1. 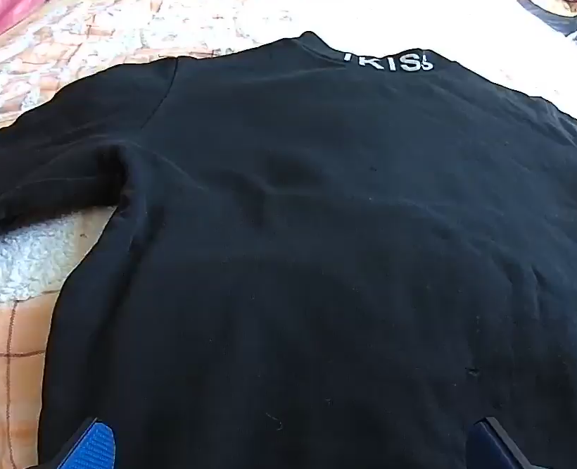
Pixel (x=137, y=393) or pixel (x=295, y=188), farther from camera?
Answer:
pixel (x=295, y=188)
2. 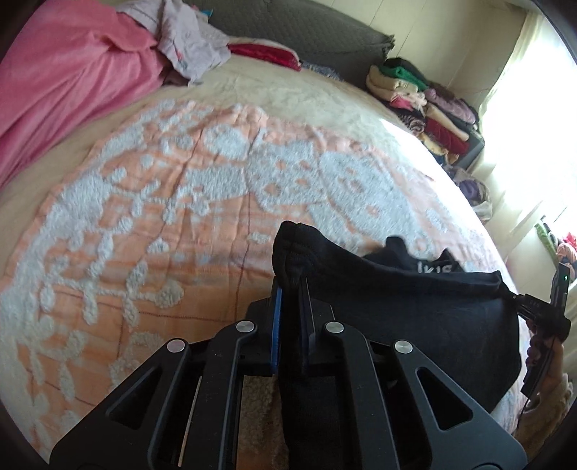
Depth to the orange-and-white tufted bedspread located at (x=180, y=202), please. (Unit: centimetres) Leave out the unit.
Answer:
19.7
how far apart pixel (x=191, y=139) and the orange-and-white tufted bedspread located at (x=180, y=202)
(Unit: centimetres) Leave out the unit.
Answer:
10.5
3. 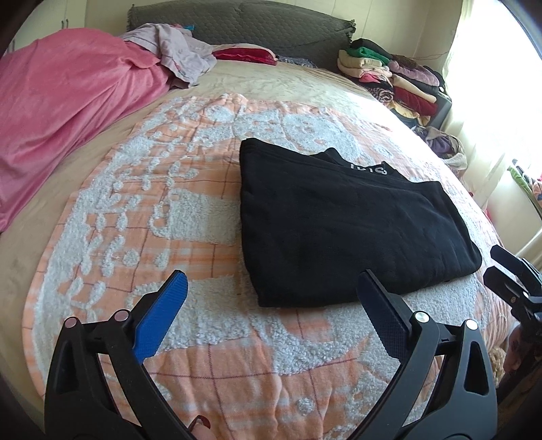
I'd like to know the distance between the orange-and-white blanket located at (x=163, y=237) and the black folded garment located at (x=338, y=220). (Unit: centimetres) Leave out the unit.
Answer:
19.4
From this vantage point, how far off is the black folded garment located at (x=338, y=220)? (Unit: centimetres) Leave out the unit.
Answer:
22.7
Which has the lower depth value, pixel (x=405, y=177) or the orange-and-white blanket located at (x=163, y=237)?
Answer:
orange-and-white blanket located at (x=163, y=237)
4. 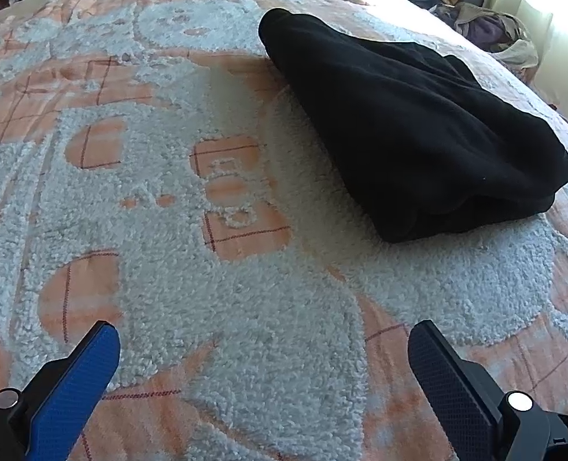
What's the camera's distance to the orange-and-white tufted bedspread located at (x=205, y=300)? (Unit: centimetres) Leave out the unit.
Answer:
16.1
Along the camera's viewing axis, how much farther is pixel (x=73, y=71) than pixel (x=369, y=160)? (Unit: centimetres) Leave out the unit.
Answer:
8.0
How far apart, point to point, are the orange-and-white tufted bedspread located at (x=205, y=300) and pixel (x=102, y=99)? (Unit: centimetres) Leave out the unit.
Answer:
20.2
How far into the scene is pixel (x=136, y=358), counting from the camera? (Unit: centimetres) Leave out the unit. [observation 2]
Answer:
9.9
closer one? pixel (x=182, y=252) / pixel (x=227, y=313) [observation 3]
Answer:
pixel (x=227, y=313)
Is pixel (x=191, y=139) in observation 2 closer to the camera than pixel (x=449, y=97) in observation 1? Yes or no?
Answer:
Yes.
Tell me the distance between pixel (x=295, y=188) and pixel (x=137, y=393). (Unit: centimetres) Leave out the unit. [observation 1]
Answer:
14.4
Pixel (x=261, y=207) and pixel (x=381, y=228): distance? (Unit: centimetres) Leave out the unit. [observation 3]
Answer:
15.2
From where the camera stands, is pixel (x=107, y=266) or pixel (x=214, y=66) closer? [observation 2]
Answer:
pixel (x=107, y=266)
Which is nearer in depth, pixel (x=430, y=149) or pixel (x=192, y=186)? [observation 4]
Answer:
pixel (x=430, y=149)
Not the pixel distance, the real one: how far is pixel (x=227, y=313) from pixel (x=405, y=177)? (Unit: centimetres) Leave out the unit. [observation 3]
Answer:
41.5
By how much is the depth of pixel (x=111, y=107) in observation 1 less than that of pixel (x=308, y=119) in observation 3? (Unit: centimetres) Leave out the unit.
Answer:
20.0
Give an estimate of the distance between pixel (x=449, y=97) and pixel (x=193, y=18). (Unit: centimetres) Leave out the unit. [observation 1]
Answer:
31.7
